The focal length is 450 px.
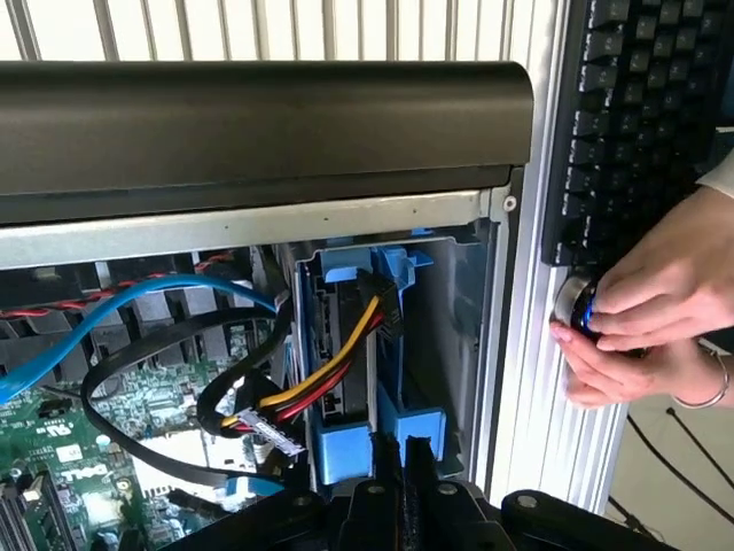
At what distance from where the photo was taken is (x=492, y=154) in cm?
13.9

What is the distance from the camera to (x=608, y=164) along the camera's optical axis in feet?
1.037

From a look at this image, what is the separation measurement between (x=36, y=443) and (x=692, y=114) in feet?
1.638

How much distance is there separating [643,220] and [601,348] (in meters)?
0.104

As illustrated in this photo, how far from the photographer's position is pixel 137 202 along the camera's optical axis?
4.61 inches

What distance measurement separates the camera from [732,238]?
275 mm

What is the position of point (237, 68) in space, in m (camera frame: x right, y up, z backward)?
(-0.034, 0.057, -0.120)

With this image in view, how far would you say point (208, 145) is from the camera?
4.61 inches

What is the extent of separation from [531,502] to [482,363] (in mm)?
81

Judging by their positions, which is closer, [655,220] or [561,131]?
[561,131]

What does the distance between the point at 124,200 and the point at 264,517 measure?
0.277 feet

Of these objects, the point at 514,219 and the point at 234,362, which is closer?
the point at 514,219

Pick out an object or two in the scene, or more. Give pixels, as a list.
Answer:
- disk (412, 431)

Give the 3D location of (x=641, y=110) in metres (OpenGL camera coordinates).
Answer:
(0.189, 0.117, -0.306)

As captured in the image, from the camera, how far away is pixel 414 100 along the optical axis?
0.129m

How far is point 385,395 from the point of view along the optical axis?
200 millimetres

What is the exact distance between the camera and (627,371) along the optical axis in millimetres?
361

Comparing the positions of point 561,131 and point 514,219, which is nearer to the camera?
point 514,219
